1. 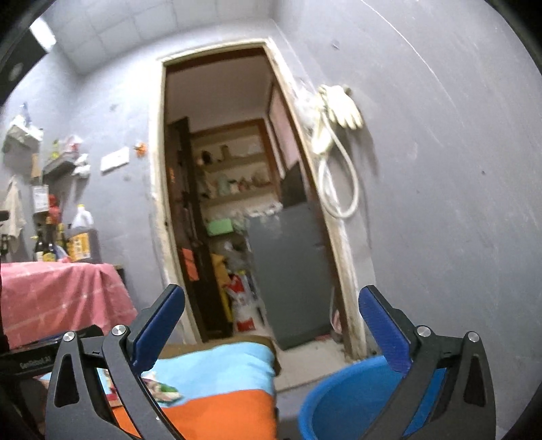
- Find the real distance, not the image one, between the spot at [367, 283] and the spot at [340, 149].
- distance from the spot at [367, 283] to the spot at [340, 149] is roughly 58.3 cm
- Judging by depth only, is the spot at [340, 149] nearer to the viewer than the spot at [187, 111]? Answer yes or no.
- yes
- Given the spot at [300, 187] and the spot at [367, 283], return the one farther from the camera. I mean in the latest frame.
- For the spot at [300, 187] versus the spot at [367, 283], the deeper object is the spot at [300, 187].
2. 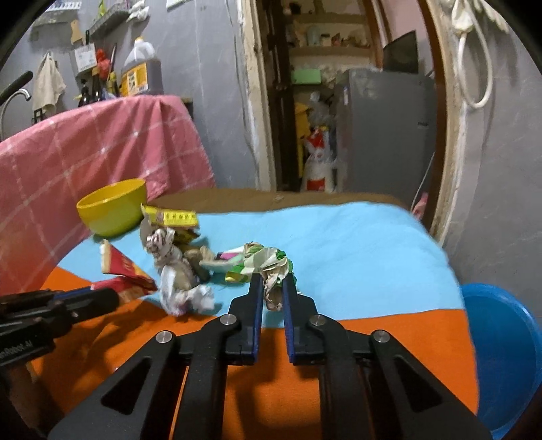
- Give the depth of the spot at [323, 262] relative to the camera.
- Seen from the camera, the spot at [323, 262] lies at a depth of 16.5 cm.
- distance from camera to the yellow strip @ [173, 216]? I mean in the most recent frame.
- From where the picture was taken, the yellow strip @ [173, 216] is about 19.5 cm away.
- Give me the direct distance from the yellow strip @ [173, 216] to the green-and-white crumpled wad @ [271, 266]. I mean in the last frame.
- Going straight from the yellow strip @ [173, 216] to the green-and-white crumpled wad @ [271, 266] covers 12.9 cm.
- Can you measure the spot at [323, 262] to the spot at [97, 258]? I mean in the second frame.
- The distance separating the spot at [323, 262] and the spot at [97, 258] is roughly 29.4 cm.
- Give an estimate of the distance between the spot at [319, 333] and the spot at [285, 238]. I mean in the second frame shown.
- The 3D distance between the spot at [319, 333] and the spot at [285, 238] comes to 14.5 cm.
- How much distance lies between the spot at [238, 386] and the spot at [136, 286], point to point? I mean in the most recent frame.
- The spot at [238, 386] and the spot at [136, 286] are 10.2 cm apart.
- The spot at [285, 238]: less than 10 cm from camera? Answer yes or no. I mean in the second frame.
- no
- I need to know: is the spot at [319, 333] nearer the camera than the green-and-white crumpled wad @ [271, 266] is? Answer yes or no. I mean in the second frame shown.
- yes
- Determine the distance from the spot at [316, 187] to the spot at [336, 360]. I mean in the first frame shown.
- The spot at [316, 187] and the spot at [336, 360] are 88.9 cm apart.
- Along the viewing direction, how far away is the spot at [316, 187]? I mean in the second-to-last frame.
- From the lens, the spot at [316, 187] is about 91.8 cm away.
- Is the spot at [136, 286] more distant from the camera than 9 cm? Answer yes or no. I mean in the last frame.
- yes
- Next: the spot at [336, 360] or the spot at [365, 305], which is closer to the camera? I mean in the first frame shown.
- Comparing the spot at [336, 360] and the spot at [365, 305], the smaller distance from the camera belongs to the spot at [365, 305].
